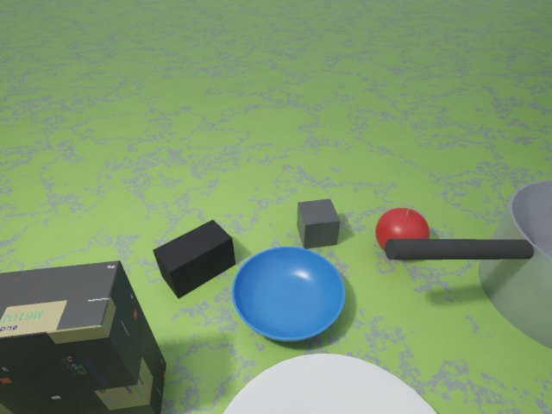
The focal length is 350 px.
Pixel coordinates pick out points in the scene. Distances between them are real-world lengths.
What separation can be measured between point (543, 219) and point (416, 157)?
272 millimetres

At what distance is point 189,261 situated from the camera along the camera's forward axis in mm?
445

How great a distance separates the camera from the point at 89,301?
255 millimetres

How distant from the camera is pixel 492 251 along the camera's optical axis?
1.202 ft

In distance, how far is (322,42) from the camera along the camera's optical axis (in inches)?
54.82

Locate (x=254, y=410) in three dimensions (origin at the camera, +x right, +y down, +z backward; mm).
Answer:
(-21, 203, -348)

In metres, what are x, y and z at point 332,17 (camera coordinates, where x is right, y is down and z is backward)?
(0.279, -0.937, -1.725)

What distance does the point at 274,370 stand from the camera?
371mm

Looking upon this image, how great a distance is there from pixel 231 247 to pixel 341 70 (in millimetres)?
875

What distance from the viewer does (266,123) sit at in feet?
2.816

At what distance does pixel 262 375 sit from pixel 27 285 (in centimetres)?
23.4

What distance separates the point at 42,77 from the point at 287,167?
37.40 inches

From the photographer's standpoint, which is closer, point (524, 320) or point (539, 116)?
point (524, 320)

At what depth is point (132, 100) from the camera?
978 millimetres

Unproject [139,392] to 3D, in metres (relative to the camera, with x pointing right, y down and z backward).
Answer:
(-0.121, 0.165, -0.309)

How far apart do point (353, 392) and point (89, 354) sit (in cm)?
25.7

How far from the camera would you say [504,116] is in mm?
874

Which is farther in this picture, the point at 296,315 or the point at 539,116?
the point at 539,116

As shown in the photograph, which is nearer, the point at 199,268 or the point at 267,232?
the point at 199,268

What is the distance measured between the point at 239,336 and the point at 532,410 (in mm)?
320

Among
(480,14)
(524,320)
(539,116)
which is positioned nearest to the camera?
(524,320)

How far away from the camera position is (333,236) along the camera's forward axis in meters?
0.526

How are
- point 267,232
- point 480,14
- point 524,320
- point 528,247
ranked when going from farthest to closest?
1. point 480,14
2. point 267,232
3. point 524,320
4. point 528,247
